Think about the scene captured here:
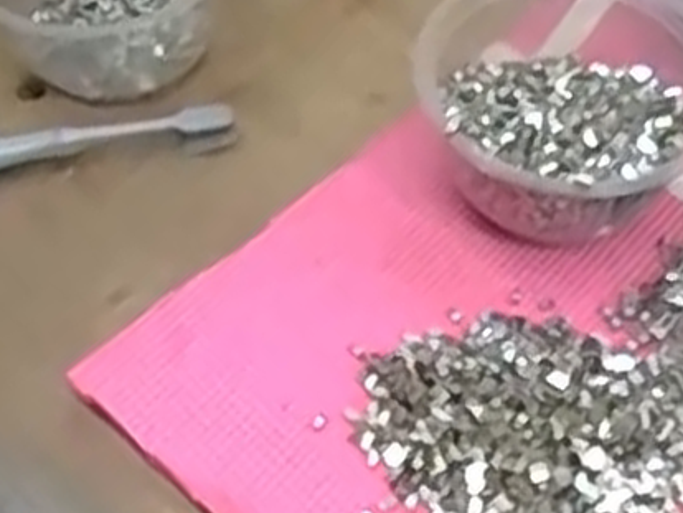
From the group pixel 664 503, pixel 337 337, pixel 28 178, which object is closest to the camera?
pixel 664 503

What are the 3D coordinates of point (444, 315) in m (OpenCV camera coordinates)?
(0.038, 0.022, 0.446)

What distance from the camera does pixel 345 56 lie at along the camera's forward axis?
536mm

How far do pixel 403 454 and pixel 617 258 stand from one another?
121mm

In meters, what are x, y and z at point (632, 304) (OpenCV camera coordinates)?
(0.110, 0.018, 0.447)

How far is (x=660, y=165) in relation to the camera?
0.418 metres

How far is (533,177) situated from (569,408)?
0.265 feet

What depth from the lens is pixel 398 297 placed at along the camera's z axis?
45.3 centimetres

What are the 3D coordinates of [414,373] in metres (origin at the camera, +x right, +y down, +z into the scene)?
(0.026, 0.041, 0.422)

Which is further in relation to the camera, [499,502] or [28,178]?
[28,178]

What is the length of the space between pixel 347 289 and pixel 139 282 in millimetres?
85

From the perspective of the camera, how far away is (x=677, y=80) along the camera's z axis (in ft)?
1.516

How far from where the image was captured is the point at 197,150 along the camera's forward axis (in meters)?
0.509

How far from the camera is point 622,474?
39.8cm

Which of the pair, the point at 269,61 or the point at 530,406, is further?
the point at 269,61

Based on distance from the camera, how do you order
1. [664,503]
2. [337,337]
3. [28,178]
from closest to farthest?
[664,503] → [337,337] → [28,178]

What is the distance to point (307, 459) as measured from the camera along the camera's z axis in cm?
41.6

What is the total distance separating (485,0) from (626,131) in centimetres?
7.6

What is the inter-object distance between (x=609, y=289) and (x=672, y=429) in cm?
6.7

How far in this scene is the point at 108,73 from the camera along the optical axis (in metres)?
0.522

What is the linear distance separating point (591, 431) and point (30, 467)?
0.638 ft

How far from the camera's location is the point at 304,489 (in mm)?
410

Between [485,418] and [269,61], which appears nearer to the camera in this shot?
[485,418]
